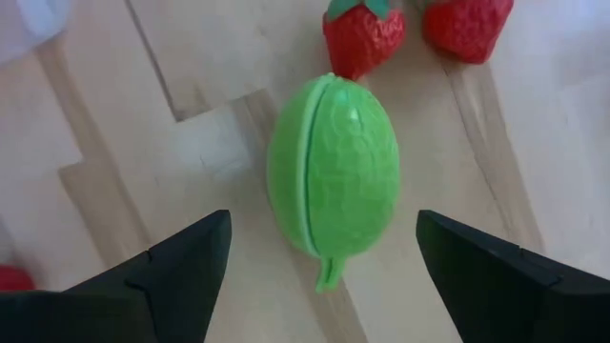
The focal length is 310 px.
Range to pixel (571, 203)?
15.4 centimeters.

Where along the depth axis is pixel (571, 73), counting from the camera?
14.9 centimeters.

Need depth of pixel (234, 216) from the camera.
14.4 centimeters.

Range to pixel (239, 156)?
14.2 centimeters.

